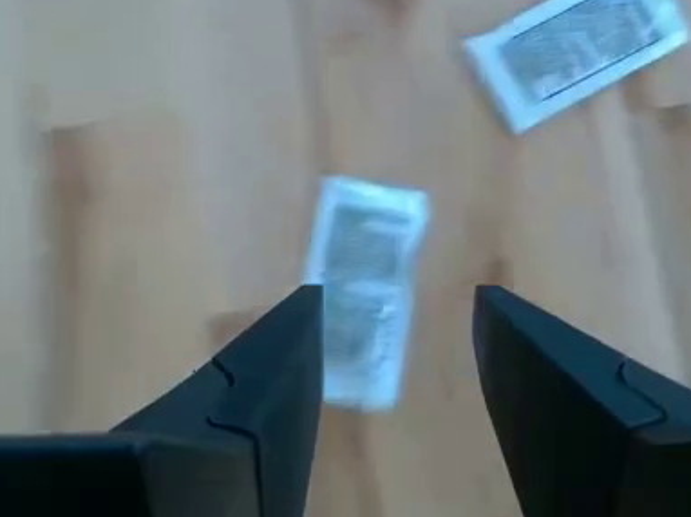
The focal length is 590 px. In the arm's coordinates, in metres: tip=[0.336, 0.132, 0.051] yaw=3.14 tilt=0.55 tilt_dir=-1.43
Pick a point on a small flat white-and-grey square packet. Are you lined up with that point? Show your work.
Small flat white-and-grey square packet: at (364, 288)
Going straight down, the gripper lands at: (407, 311)
Gap right in the picture ~ -0.013 m
Gap up in the picture ~ 0.006 m
Picture right, in the arm's axes = (cos(yaw), sin(yaw)) = (cos(3.14), sin(3.14)) = (-1.000, 0.002)
Picture up, in the arm's axes = (-sin(yaw), cos(yaw)) = (-0.002, -1.000)
Move = gap right * picture right + gap up * picture up = -0.013 * (-1.000, 0.002) + 0.006 * (-0.002, -1.000) = (0.013, -0.006) m
New position = tip + move = (0.336, 0.132) + (0.013, -0.006) = (0.349, 0.126) m
Length of the move = sqrt(0.013**2 + (-0.006)**2) = 0.014 m
Lined up (within 0.02 m)? 0.014 < 0.02, so yes
